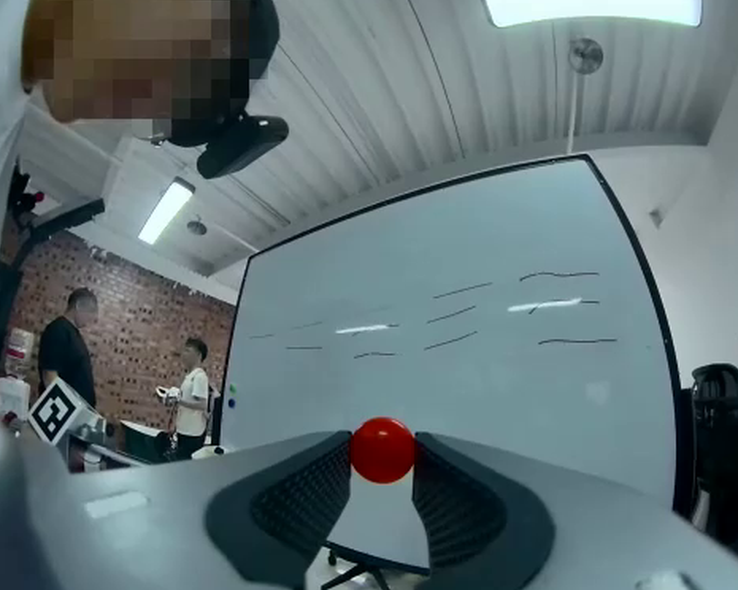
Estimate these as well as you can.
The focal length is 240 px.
Distance (the round red magnet at <384, 448>, the whiteboard at <475, 352>) (cm): 39.3
Distance (the spot at <334, 514>, the spot at <397, 159>) (cm): 222.7
Distance (the spot at <213, 330>, the spot at <516, 284>) (cm): 394.2
Distance (the spot at <461, 249>, the spot at <245, 354>) (cm): 74.5
farther of the round red magnet at <384, 448> and the whiteboard at <475, 352>: whiteboard
